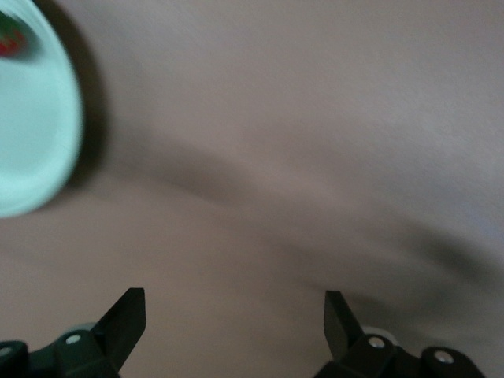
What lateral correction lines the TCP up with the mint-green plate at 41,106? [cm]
16.0 cm to the left
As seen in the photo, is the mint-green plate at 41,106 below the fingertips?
no
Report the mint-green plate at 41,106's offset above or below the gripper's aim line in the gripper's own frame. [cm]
12.4 cm up
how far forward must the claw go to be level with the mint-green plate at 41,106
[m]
0.089 m
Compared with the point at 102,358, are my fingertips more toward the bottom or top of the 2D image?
top
